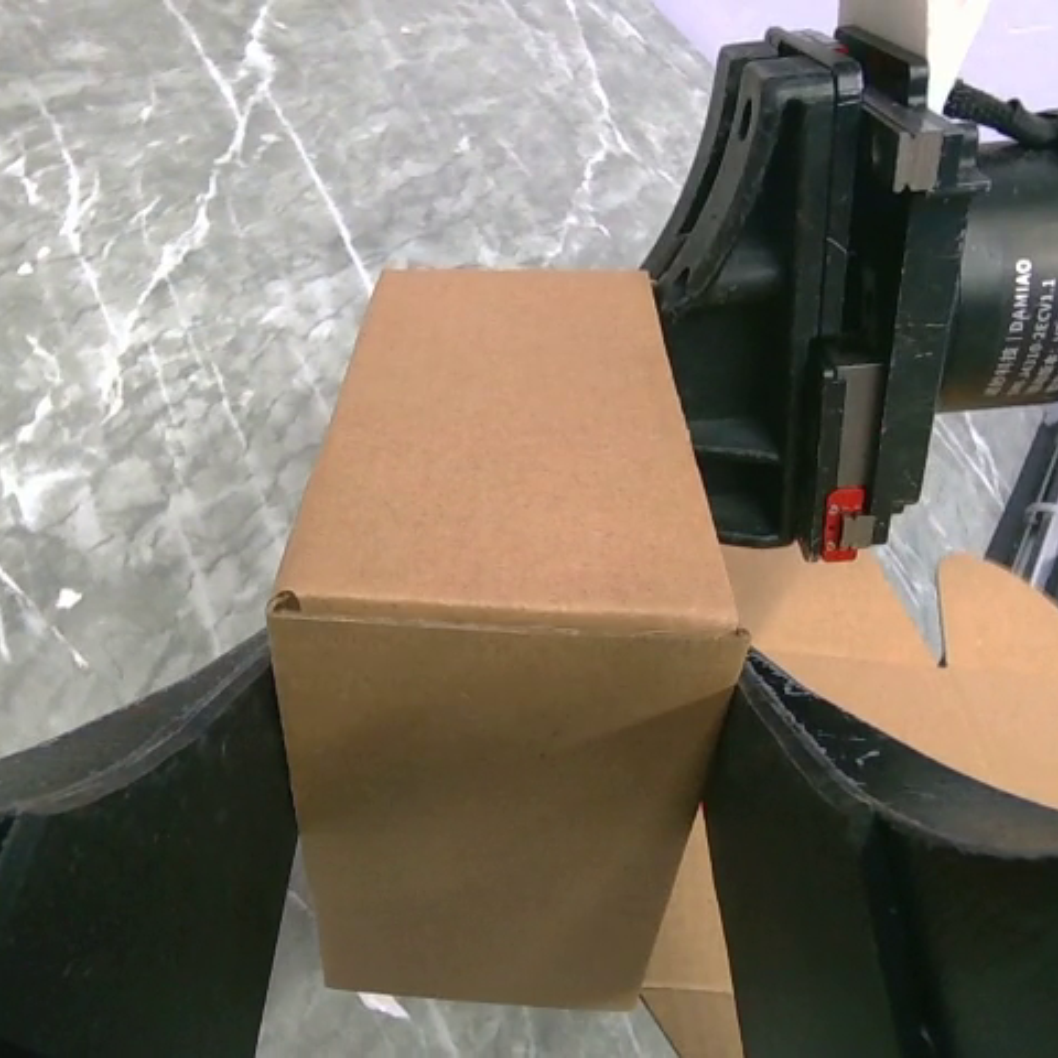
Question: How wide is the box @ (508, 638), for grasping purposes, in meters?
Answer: 0.056

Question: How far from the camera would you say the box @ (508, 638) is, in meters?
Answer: 0.099

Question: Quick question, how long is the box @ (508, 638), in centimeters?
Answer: 12.9

